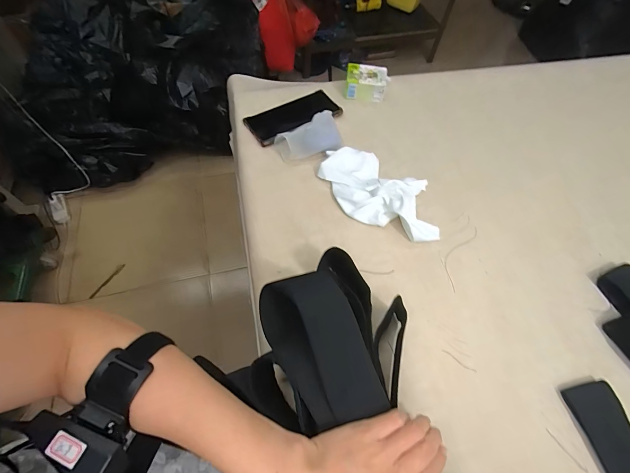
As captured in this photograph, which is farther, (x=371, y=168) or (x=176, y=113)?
(x=176, y=113)

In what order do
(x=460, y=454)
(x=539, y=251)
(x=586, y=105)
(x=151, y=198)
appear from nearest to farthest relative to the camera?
(x=460, y=454) → (x=539, y=251) → (x=586, y=105) → (x=151, y=198)

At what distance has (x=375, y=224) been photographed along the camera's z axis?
450 mm

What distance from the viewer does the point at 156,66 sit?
3.635 ft

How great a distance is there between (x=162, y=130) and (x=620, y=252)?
1455 millimetres

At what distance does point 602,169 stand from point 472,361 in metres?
0.43

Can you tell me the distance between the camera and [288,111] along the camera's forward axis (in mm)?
565

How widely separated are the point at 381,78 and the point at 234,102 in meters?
0.27

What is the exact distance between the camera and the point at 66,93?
120.8cm

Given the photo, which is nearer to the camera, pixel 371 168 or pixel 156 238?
pixel 371 168

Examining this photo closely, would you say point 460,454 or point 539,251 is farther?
point 539,251

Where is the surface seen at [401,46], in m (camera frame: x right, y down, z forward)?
(0.519, -1.139, 1.873)

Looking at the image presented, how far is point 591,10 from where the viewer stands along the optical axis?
69.13 inches

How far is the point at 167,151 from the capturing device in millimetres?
1360

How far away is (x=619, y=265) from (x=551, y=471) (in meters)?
0.29

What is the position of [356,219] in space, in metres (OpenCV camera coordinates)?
(0.060, -0.025, 0.455)

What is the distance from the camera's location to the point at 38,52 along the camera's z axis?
1.15m

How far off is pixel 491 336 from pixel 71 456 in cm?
41.3

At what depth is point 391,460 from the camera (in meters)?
0.24

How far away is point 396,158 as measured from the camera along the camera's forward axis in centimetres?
52.9

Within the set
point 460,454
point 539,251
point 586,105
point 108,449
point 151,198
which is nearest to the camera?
point 108,449

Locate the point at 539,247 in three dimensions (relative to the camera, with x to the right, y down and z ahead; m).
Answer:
(0.320, 0.016, 0.447)

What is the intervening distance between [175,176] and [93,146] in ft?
1.02
